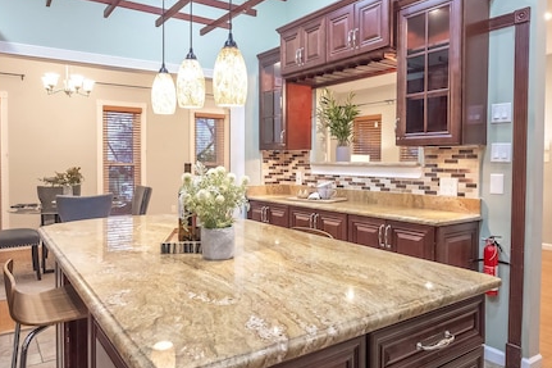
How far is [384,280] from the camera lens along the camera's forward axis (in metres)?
1.37

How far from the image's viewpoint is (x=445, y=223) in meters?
2.64

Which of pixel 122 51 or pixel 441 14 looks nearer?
pixel 441 14

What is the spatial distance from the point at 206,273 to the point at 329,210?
202 centimetres

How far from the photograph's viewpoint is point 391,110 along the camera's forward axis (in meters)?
3.53

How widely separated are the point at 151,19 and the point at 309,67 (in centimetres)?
151

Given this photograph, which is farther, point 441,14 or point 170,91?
point 441,14

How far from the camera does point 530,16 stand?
2582 millimetres

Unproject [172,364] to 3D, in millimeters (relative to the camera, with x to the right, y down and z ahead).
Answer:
(-197, 341, 791)

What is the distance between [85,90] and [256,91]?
2.57 meters

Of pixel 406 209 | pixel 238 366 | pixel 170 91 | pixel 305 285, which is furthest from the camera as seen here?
pixel 406 209

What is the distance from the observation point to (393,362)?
115 cm

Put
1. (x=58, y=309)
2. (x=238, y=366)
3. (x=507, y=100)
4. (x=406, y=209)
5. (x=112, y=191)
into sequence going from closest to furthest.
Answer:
(x=238, y=366), (x=58, y=309), (x=507, y=100), (x=406, y=209), (x=112, y=191)

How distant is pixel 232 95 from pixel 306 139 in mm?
2706

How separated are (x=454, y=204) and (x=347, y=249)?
1565 mm

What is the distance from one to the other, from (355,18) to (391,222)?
1576 mm

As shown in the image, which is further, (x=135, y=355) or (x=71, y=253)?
(x=71, y=253)

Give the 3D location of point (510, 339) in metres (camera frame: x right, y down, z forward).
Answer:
(1.46, 0.97, 2.72)

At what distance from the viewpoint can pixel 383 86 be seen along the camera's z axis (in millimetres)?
3639

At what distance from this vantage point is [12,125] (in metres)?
5.66

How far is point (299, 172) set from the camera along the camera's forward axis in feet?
14.8

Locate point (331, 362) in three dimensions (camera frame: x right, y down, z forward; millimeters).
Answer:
(130, 424, 1020)

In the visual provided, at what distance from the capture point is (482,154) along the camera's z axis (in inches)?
114
